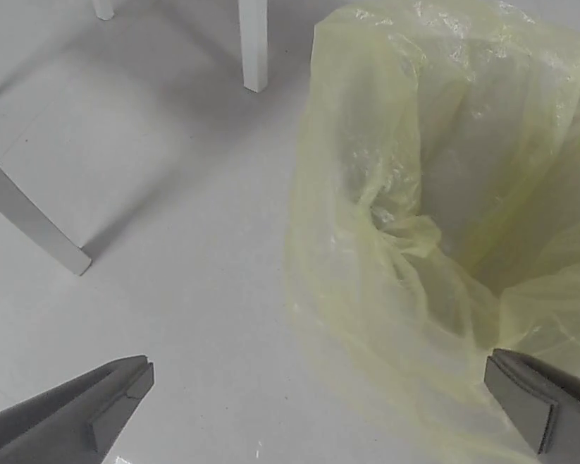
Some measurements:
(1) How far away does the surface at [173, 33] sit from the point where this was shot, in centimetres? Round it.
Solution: It's roughly 56 cm from the lens.
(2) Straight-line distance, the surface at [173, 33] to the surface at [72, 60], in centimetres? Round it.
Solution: Roughly 18 cm.
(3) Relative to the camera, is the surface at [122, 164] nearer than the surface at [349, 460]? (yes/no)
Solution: no
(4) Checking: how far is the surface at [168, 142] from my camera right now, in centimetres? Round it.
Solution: Depth: 45 cm.
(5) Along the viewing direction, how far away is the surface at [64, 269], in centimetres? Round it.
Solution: I'd say 37 cm.
